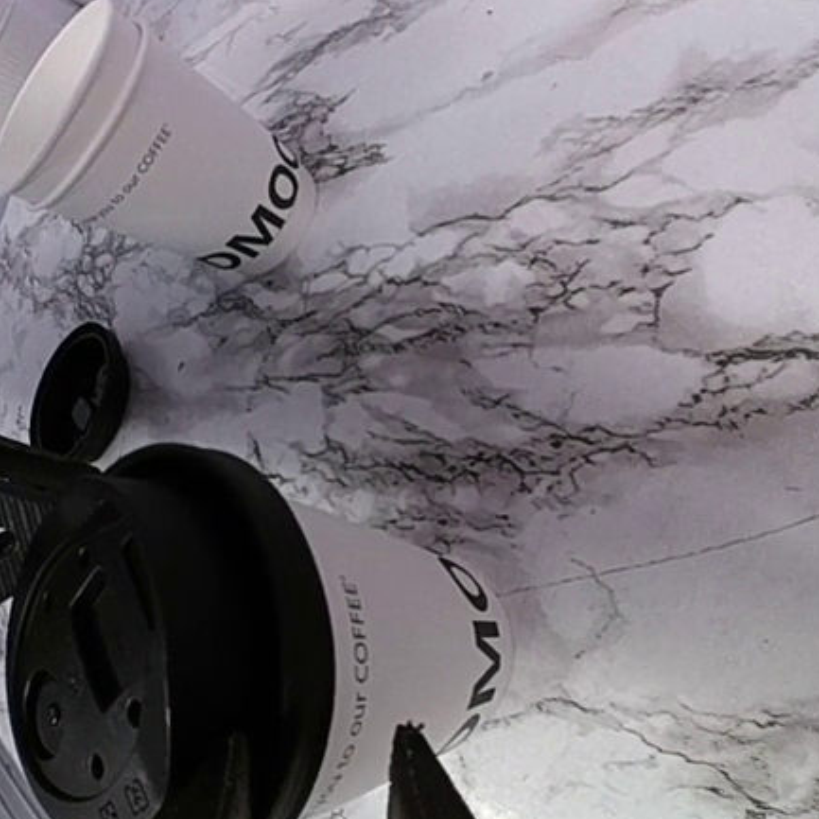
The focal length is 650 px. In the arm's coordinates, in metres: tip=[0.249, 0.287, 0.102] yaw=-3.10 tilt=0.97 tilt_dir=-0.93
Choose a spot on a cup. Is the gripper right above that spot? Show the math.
Cup: pixel (415, 640)
Where the gripper would land: (321, 763)
Gap right in the picture ≈ 0.000 m
Gap up in the picture ≈ 0.019 m
Picture right, in the arm's axes = (cos(yaw), sin(yaw)) = (cos(-3.10), sin(-3.10)) = (-0.999, -0.042)
Picture up, in the arm's axes = (-sin(yaw), cos(yaw)) = (0.042, -0.999)
Move = gap right × picture right + gap up × picture up = 0.000 × (-0.999, -0.042) + 0.019 × (0.042, -0.999) = (0.001, -0.019) m
New position = tip + move = (0.249, 0.287) + (0.001, -0.019) = (0.250, 0.268) m
Length of the move = √(0.001² + (-0.019)²) = 0.019 m
Lined up (within 0.02 m)? 0.019 < 0.02, so yes
